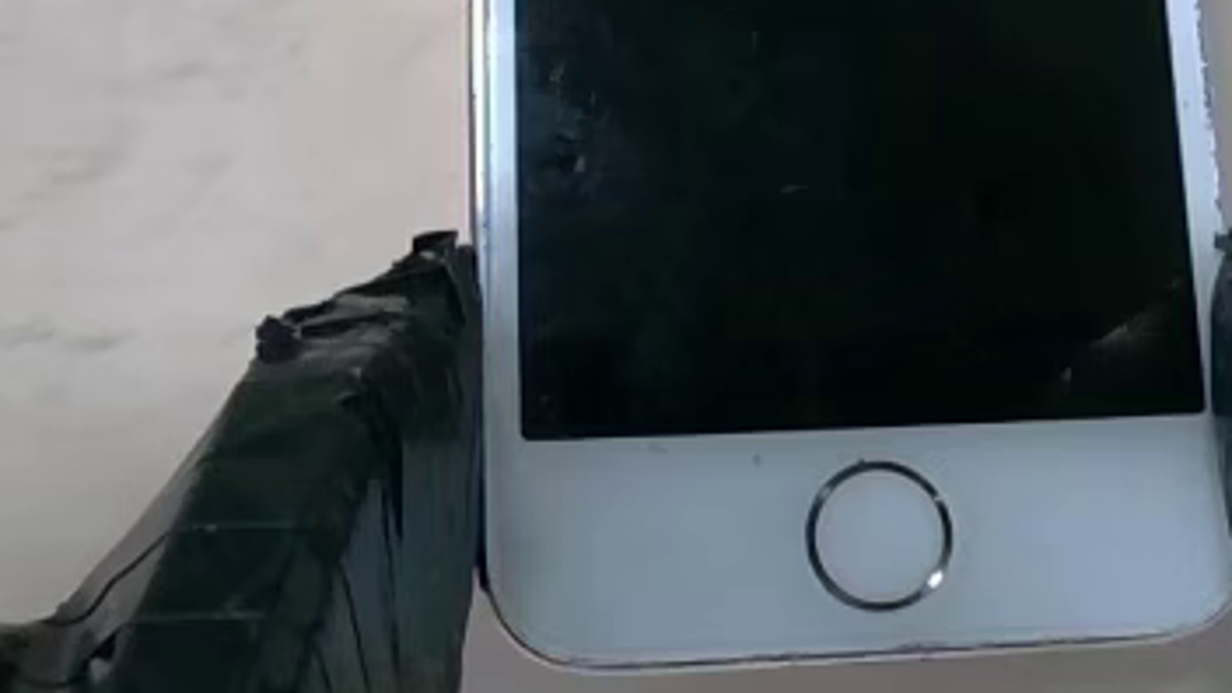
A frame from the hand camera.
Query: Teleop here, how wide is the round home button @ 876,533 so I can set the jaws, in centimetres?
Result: 1.0 cm
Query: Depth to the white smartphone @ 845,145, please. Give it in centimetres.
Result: 10.2 cm
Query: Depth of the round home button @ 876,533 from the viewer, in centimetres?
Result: 9.7 cm
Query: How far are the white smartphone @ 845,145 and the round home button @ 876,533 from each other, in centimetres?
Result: 2.8 cm
